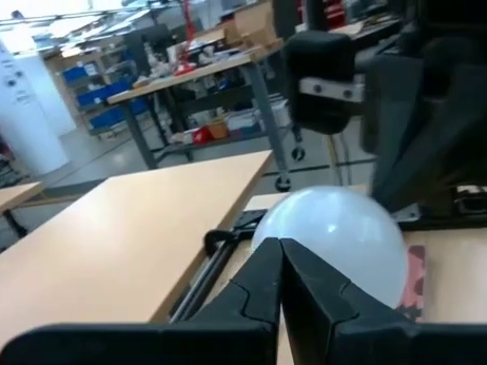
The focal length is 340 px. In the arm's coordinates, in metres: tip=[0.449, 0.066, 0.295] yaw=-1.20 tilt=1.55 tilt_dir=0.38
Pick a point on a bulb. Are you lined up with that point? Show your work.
Bulb: at (336, 237)
Spot straight below the gripper: below the picture
Error right in the picture ≈ 0.020 m
Error up in the picture ≈ 0.019 m
Picture right, in the arm's axes = (cos(yaw), sin(yaw)) = (cos(-1.20), sin(-1.20)) = (0.362, -0.932)
Picture up, in the arm's axes = (-sin(yaw), cos(yaw)) = (0.932, 0.362)
Move = error right · picture right + error up · picture up = 0.020 · (0.362, -0.932) + 0.019 · (0.932, 0.362) = (0.025, -0.012) m
Goal = tip + move = (0.449, 0.066) + (0.025, -0.012) = (0.474, 0.054) m
Length of the move = √(0.025² + (-0.012)²) = 0.028 m
Lined up (within 0.02 m)? 0.028 ≥ 0.02, so no
